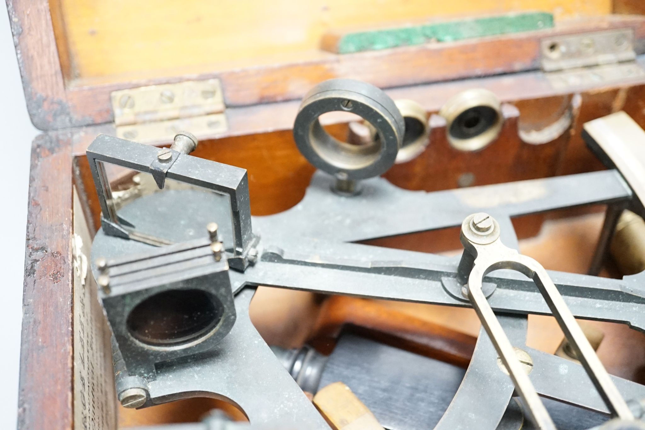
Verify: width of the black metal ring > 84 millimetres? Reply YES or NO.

NO

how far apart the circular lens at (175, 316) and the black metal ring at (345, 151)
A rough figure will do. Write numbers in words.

ninety-eight millimetres

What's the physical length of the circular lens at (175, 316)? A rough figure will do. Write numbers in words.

twenty-nine millimetres

